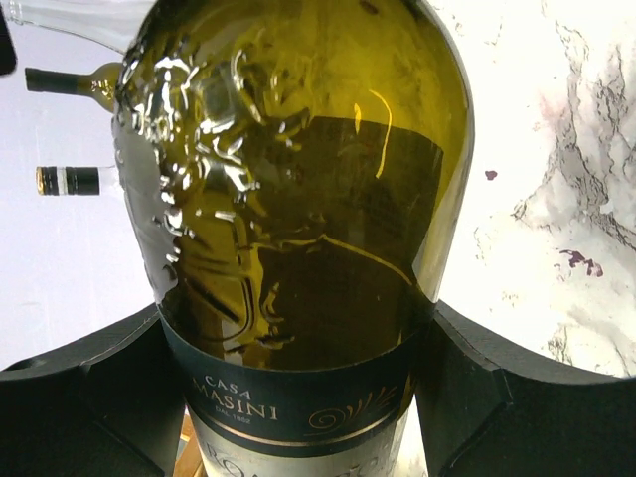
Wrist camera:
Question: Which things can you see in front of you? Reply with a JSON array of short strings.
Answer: ["green glass bottle with a dark label band", "yellowish-green bottle with a dark neck", "bottle with a black and white neck wrap", "clear glass bottle", "white and grey marbled surface with dark purple spots", "black gripper fingers"]

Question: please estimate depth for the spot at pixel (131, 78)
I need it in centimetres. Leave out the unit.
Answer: 7.1

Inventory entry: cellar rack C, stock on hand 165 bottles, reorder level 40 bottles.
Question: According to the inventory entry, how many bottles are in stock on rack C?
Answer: The entry lists 165 bottles in stock on rack C.

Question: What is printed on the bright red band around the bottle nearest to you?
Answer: The band on that bottle is dark, not red, and it reads "Casa Masini" beside a swirl design.

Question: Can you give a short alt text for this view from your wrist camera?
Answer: A green glass bottle with a Casa Masini label seen close up between dark gripper fingers, with other bottles behind it and a marbled surface to the right.

